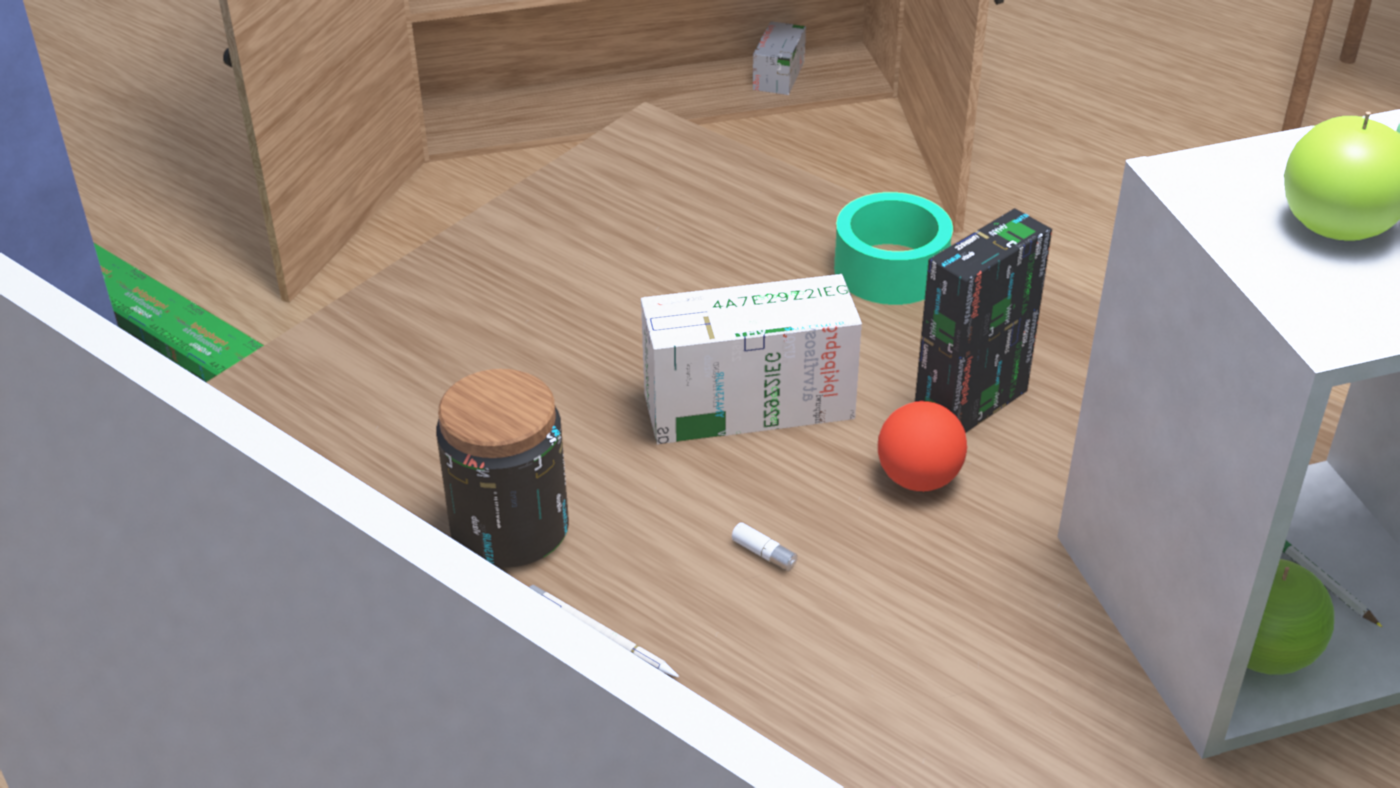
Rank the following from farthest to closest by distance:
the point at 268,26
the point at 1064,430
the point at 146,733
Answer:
the point at 268,26
the point at 1064,430
the point at 146,733

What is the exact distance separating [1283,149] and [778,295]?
1.335 feet

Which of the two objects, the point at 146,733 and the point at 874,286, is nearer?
the point at 146,733

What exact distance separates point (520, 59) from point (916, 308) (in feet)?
5.45

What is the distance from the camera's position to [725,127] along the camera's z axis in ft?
9.64

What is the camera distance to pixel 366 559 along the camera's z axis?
755 mm

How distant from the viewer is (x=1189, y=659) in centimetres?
111.1

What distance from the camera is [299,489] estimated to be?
76.2 cm

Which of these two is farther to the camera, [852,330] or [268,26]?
[268,26]

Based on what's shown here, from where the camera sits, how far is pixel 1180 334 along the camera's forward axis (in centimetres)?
103.7

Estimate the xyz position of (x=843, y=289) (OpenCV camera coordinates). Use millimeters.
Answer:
(111, -81, 1339)

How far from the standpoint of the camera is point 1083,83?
3.04 metres

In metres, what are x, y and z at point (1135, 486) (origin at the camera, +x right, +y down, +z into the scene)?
(0.284, 0.060, 1.135)

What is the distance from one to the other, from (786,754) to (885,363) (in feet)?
2.62

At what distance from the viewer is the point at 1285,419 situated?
3.100 feet

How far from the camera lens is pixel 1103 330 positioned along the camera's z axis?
1.13 metres

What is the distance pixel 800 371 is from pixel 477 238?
38.0 centimetres
